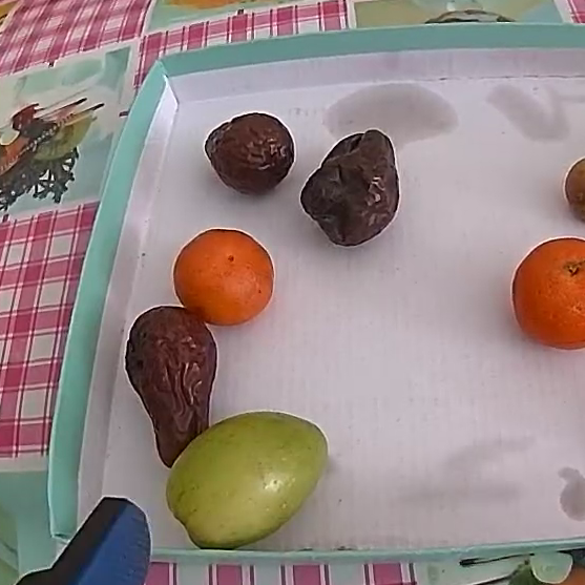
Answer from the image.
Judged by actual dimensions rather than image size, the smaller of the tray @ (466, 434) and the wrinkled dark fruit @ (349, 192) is the wrinkled dark fruit.
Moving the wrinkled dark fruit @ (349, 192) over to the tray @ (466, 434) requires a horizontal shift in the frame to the right.
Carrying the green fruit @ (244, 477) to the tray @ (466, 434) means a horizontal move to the right in the frame.
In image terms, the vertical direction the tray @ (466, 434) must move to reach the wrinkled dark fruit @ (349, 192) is up.
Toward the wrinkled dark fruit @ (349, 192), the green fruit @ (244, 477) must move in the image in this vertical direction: up.
